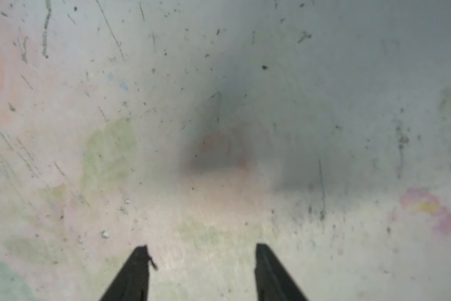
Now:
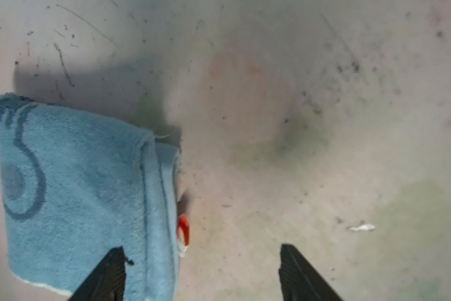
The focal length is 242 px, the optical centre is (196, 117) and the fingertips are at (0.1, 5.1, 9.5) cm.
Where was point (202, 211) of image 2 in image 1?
[124, 257]
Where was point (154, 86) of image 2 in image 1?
[140, 118]
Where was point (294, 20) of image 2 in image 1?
[297, 149]
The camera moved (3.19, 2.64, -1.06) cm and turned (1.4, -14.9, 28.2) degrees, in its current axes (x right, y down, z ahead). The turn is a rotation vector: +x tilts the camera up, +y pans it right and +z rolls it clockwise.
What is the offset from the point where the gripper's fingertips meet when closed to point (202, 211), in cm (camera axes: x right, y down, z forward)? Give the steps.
Match in image 1: (124, 257)
Lens distortion: small, but non-square pixels can throw off triangulation
Estimated depth: about 15.0 cm
Right of the camera: about 0.4 cm
Down from the camera: about 5.4 cm
Offset = (right, down, depth) - fingertips = (0.4, 5.4, 15.0) - (0.1, 5.1, 9.5) = (0.3, 0.3, 5.5) cm
Between the fingers? no
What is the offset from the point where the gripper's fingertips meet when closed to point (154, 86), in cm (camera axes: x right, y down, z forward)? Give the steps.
Match in image 1: (140, 118)
Lens distortion: small
Without the rotation = (140, 118) rotated by (-1.4, 14.9, -28.2) degrees = (210, 134)
Parallax in x = 210 - 154 = 56 px
Pixels from centre = 210 - 196 = 14 px
Depth = (focal length * move right - pixels from centre * move ahead) / parallax = (242 * 3.19 - 14 * (-1.06)) / 56 = (771.98 - (-14.84)) / 56 = 786.82 / 56 = 14.1 cm
Right of the camera = (x - centre x) * depth / focal length = (154 - 196) * 14.1 / 242 = -2.4 cm
Down from the camera = (y - centre y) * depth / focal length = (86 - 117) * 14.1 / 242 = -1.8 cm
Offset = (right, down, depth) - fingertips = (-2.4, -1.8, 14.1) - (0.1, 5.1, 9.5) = (-2.5, -6.9, 4.6) cm
Between the fingers? no
